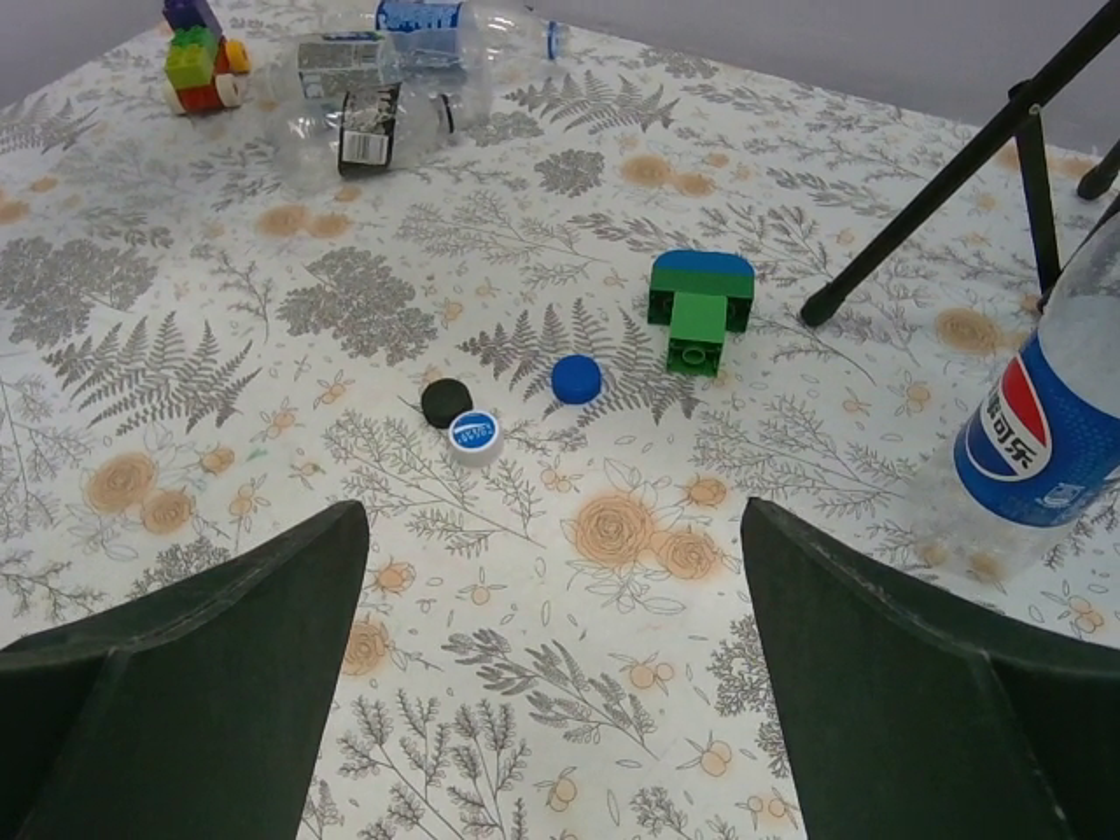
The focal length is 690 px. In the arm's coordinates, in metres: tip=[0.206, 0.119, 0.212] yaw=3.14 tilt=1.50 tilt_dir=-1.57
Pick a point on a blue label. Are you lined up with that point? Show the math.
Blue label: pixel (1036, 454)
Where the gripper would land if lowered vertically: (588, 729)
Offset right in the picture ≈ 0.176 m
Offset up in the picture ≈ 0.071 m
Picture right, in the arm's axes = (cos(yaw), sin(yaw)) = (cos(3.14), sin(3.14)) = (-1.000, 0.002)
Picture up, in the arm's axes = (-sin(yaw), cos(yaw)) = (-0.002, -1.000)
Move = offset right * picture right + offset up * picture up = 0.176 * (-1.000, 0.002) + 0.071 * (-0.002, -1.000) = (-0.176, -0.071) m
New position = tip + move = (0.206, 0.119) + (-0.176, -0.071) = (0.030, 0.048) m
Distance to move = sqrt((-0.176)^2 + (-0.071)^2) = 0.190 m
Lined up (within 0.02 m)? 0.190 >= 0.02, so no
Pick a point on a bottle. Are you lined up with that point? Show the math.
Bottle: pixel (1001, 494)
Where the gripper would land if lowered vertically: (588, 729)
Offset right in the picture ≈ 0.175 m
Offset up in the picture ≈ 0.070 m
Picture right, in the arm's axes = (cos(yaw), sin(yaw)) = (cos(3.14), sin(3.14)) = (-1.000, 0.002)
Picture up, in the arm's axes = (-sin(yaw), cos(yaw)) = (-0.002, -1.000)
Move = offset right * picture right + offset up * picture up = 0.175 * (-1.000, 0.002) + 0.070 * (-0.002, -1.000) = (-0.175, -0.070) m
New position = tip + move = (0.206, 0.119) + (-0.175, -0.070) = (0.031, 0.049) m
Distance to move = sqrt((-0.175)^2 + (-0.070)^2) = 0.188 m
Lined up (within 0.02 m)? 0.188 >= 0.02, so no
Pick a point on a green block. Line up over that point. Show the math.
Green block: pixel (697, 322)
Where the gripper would land if lowered vertically: (588, 729)
Offset right in the picture ≈ 0.071 m
Offset up in the picture ≈ 0.216 m
Picture right, in the arm's axes = (cos(yaw), sin(yaw)) = (cos(3.14), sin(3.14)) = (-1.000, 0.002)
Picture up, in the arm's axes = (-sin(yaw), cos(yaw)) = (-0.002, -1.000)
Move = offset right * picture right + offset up * picture up = 0.071 * (-1.000, 0.002) + 0.216 * (-0.002, -1.000) = (-0.071, -0.216) m
New position = tip + move = (0.206, 0.119) + (-0.071, -0.216) = (0.135, -0.097) m
Distance to move = sqrt((-0.071)^2 + (-0.216)^2) = 0.227 m
Lined up before moving (within 0.02 m)? 0.227 >= 0.02, so no
